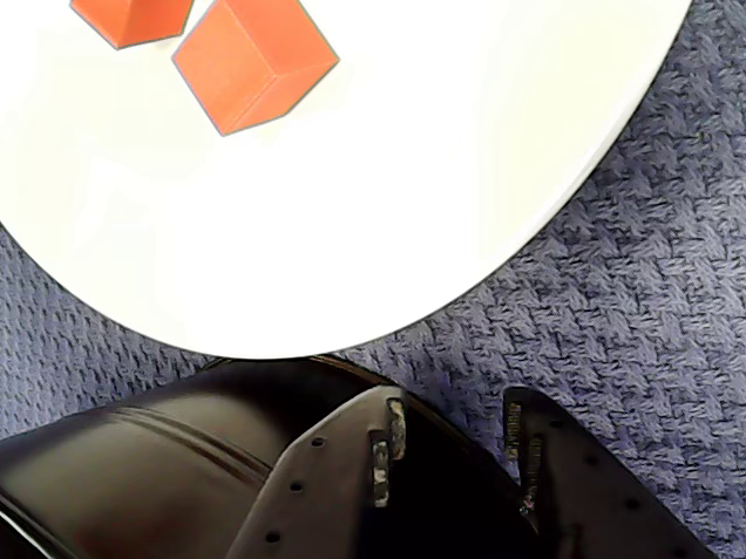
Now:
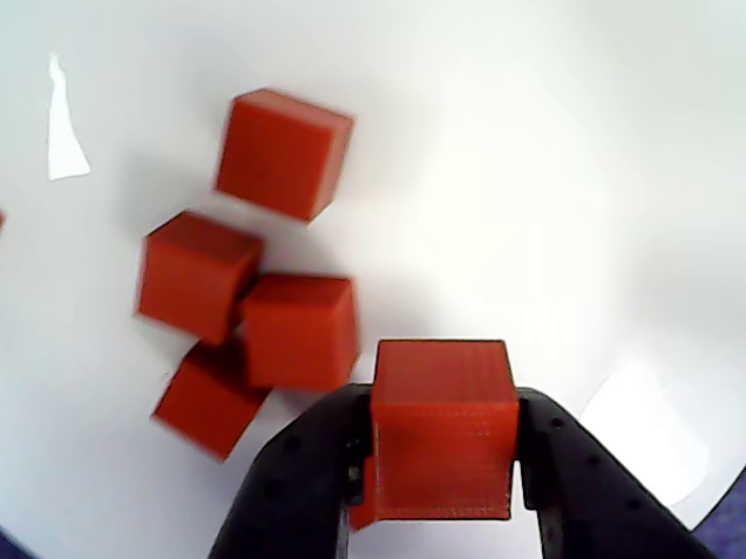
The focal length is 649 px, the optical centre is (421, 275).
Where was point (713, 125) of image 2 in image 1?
out of view
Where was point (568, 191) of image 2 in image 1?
out of view
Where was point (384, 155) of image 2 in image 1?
out of view
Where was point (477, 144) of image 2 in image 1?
out of view
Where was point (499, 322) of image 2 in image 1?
out of view
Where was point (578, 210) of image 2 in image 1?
out of view
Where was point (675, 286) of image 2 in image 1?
out of view
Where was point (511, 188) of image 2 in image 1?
out of view
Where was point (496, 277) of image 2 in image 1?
out of view
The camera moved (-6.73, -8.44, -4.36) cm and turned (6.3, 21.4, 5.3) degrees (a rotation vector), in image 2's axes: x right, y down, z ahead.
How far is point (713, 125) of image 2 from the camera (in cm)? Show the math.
In image 1: out of view, so can't triangulate
Depth ≈ 13.6 cm
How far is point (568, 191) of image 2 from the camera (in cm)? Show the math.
In image 1: out of view, so can't triangulate
Depth ≈ 14.6 cm
